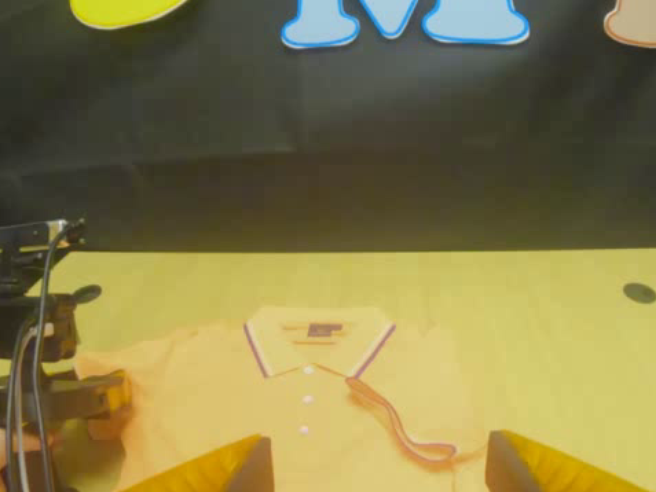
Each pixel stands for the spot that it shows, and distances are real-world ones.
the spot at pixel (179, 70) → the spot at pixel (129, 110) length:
4.4 inches.
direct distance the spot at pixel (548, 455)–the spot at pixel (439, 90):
22.2 inches.
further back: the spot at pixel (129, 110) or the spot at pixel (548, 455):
The spot at pixel (129, 110).
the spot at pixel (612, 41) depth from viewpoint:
19.0 inches.
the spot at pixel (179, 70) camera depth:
23.4 inches.
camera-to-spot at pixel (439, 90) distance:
22.3 inches.
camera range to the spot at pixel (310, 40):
21.9 inches.
